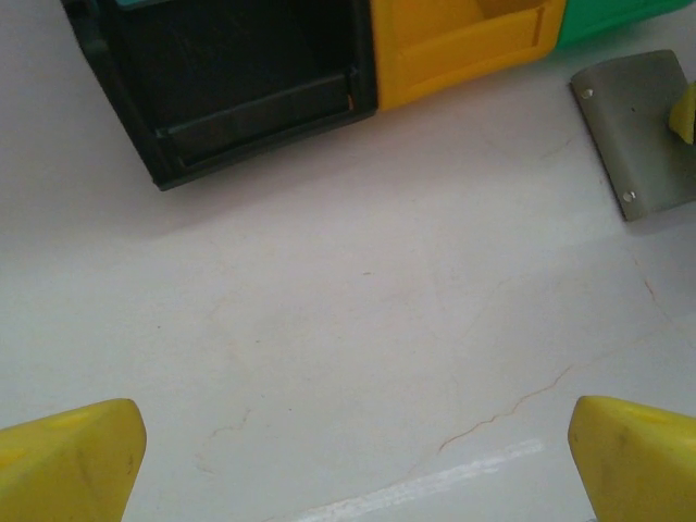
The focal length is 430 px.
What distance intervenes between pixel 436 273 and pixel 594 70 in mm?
171

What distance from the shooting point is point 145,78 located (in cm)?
23.2

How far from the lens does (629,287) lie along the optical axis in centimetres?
27.1

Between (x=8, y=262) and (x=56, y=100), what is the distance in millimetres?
90

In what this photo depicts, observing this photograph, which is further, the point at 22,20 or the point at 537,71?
the point at 537,71

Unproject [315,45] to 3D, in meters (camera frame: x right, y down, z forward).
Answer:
(-0.018, -0.121, 0.240)

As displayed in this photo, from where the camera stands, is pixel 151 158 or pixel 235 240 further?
pixel 235 240

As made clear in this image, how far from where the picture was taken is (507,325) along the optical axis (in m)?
0.252

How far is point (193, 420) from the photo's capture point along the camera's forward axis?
21.5 centimetres

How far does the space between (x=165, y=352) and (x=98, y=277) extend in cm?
5.2

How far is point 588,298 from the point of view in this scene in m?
0.264

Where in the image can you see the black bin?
(240, 98)

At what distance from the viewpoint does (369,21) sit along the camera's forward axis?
19.7cm

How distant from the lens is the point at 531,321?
0.255 meters

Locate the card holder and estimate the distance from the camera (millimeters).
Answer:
[642, 131], 269 millimeters

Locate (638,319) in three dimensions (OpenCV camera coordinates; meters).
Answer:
(0.184, 0.037, 0.268)

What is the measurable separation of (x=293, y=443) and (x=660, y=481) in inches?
7.18

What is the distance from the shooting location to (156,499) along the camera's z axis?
8.12 inches

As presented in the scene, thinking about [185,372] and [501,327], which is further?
[501,327]
